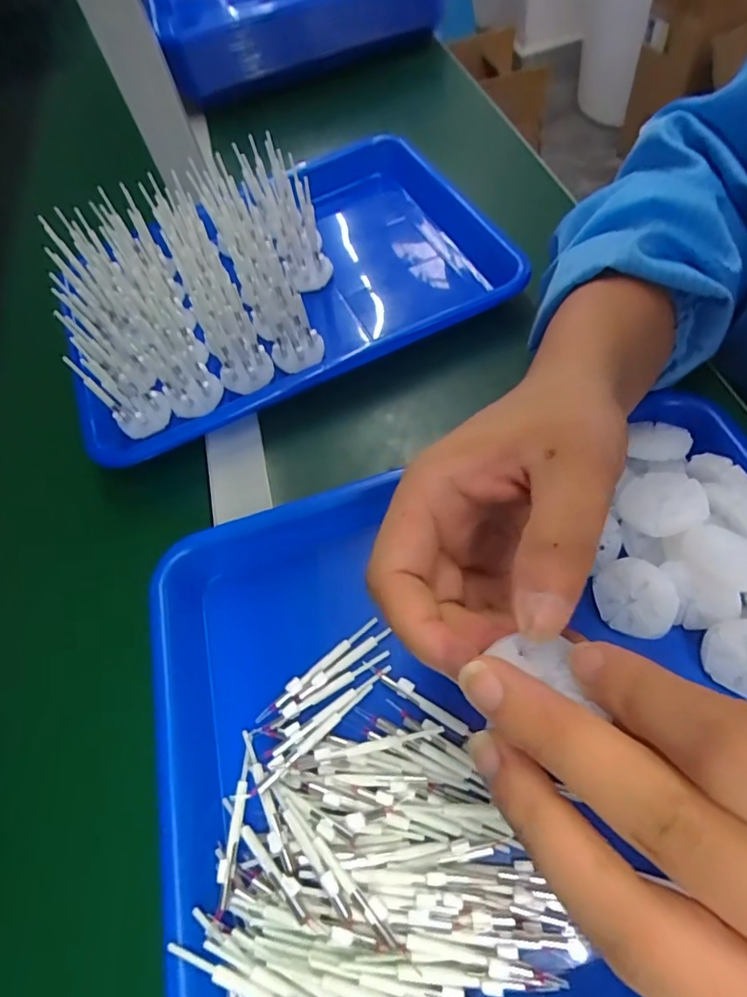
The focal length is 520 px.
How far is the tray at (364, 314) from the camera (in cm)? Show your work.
Edge pixels: (83, 446), (523, 254)
Real size ≈ 37.1 cm
Apparent size = √((523 − 83)² + (446 − 254)²) = 480 px
Depth = focal length × real size / apparent size = 520 × 37.1 / 480 = 40.2 cm
